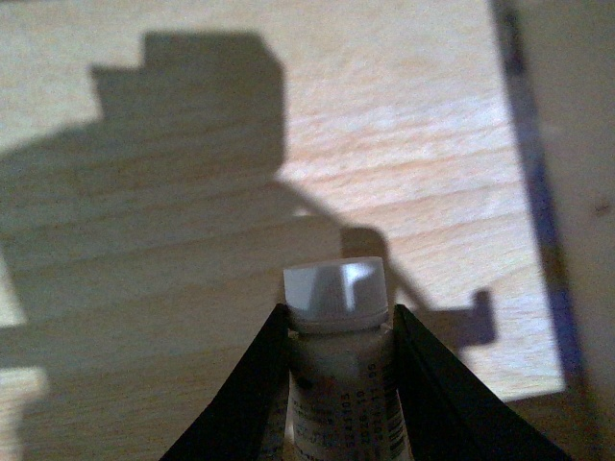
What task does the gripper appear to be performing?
Grasping or holding a pale object
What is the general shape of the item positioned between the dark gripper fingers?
Roughly cylindrical
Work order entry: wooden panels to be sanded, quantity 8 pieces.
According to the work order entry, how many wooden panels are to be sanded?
8 pieces
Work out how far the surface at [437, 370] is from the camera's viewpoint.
Approx. 7.5 cm
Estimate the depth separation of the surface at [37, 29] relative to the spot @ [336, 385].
Approx. 5.6 cm
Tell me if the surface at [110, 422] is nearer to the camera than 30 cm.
Yes
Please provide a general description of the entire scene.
A pale, rounded object with a flat-topped end is positioned between two dark gripper fingers at the bottom of the view. Beneath it lies a light wooden surface with visible grain, across which several dark shadows fall. A plain, blurred surface with a dark edge runs along the right side.
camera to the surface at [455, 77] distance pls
Approx. 14.9 cm
